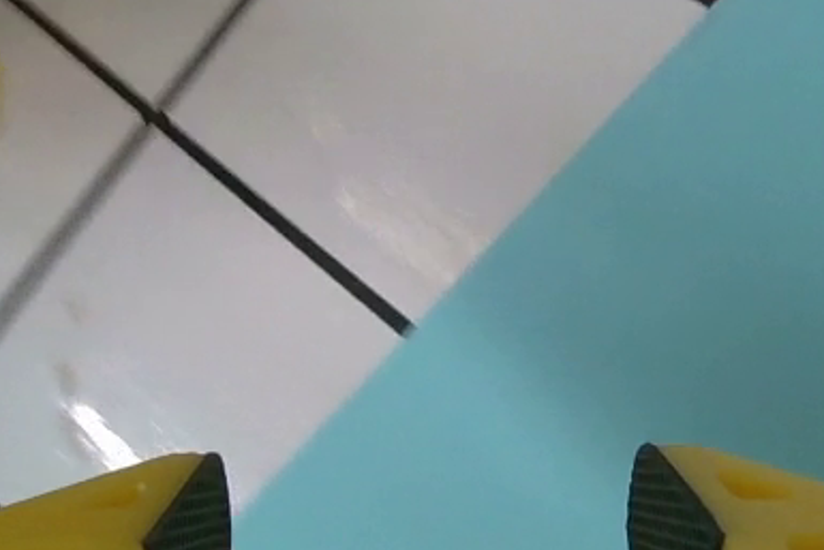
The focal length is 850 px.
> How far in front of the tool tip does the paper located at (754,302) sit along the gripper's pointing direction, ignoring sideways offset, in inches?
Something like 3.0 inches.
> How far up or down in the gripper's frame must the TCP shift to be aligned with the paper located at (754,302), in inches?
It's 1.1 inches down.
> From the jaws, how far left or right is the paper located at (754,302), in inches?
Best guess: 2.7 inches right.
